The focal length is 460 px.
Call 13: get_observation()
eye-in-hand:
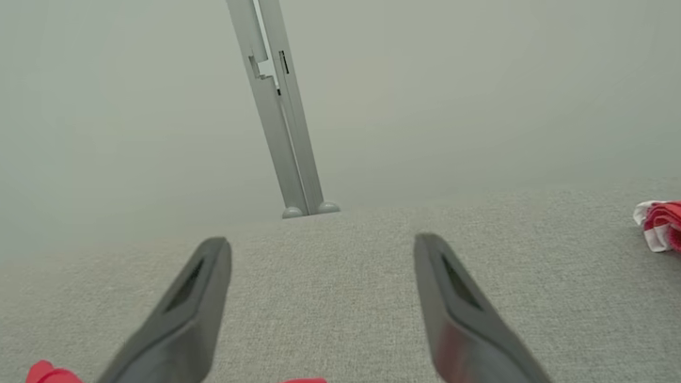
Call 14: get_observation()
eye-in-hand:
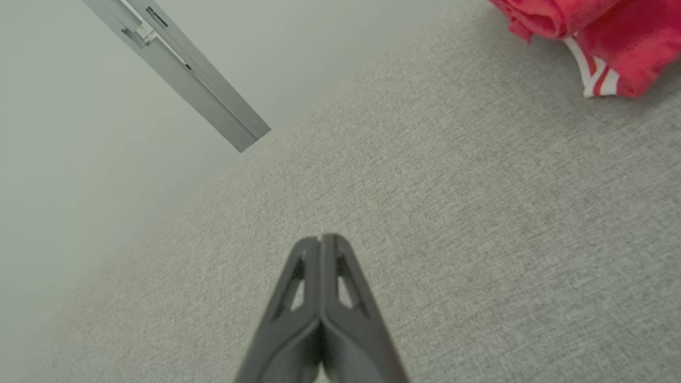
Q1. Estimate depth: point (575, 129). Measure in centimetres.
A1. 21.7 cm

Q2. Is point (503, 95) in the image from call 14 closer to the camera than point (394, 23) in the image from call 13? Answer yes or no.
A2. Yes

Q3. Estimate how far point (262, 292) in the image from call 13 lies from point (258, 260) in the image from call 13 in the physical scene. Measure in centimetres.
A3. 5.3 cm

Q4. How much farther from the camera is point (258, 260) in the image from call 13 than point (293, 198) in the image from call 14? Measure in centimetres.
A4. 9.0 cm

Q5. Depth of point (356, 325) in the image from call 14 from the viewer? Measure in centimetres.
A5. 7.6 cm

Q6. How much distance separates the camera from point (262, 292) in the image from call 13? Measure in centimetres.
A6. 35.9 cm

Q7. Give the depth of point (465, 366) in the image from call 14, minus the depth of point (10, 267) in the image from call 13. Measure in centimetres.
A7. -36.0 cm

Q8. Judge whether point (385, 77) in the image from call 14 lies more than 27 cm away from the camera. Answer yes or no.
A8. Yes

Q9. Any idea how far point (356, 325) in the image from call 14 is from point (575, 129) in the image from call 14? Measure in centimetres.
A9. 18.1 cm

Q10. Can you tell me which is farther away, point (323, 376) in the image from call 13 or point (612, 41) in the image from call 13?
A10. Point (612, 41) in the image from call 13

